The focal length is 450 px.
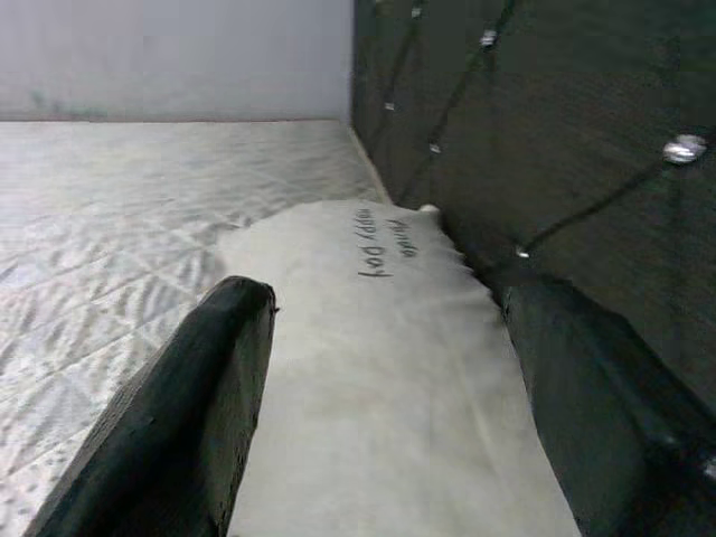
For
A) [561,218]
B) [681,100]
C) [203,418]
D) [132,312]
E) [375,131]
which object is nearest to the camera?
[203,418]

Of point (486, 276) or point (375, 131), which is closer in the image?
point (486, 276)

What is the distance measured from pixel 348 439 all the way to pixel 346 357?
0.221 feet

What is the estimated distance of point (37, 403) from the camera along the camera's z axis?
19.27 inches

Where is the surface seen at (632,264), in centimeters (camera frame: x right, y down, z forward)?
(19.2, 0.1, 32.0)

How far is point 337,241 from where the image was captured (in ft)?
1.60

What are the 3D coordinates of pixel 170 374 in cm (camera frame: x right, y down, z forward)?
(-2.6, 1.5, 6.3)

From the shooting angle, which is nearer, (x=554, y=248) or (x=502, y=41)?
(x=554, y=248)

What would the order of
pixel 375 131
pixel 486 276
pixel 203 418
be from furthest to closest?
1. pixel 375 131
2. pixel 486 276
3. pixel 203 418

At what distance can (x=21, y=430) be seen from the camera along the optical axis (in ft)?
1.52

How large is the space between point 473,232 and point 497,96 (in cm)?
15.8

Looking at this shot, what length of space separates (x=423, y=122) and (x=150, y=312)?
0.48m

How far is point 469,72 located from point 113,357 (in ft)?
1.80

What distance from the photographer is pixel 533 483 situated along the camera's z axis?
28.4 cm

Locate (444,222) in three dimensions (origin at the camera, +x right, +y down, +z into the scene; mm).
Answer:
(121, -58, 646)

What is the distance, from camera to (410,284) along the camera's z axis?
426mm

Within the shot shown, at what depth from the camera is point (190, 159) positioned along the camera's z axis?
101.5cm

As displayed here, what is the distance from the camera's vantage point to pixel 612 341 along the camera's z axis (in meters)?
0.07

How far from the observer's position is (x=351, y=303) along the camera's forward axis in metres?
0.40

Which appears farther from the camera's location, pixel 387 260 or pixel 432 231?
pixel 432 231

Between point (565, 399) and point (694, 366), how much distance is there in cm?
26.5

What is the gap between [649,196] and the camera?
0.30 metres

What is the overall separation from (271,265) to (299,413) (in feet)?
0.63
